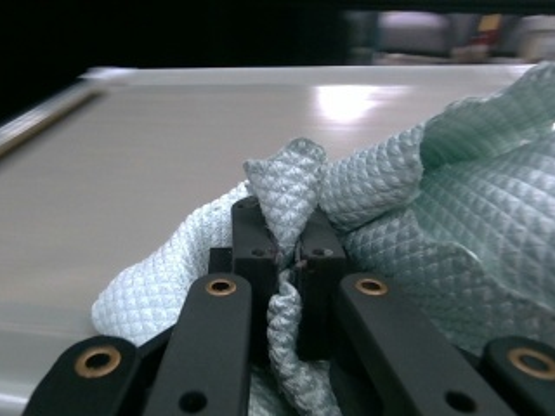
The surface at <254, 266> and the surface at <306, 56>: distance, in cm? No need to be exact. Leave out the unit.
150
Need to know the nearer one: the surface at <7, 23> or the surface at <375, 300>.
surface at <375, 300>
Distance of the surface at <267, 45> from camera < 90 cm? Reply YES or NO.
NO.
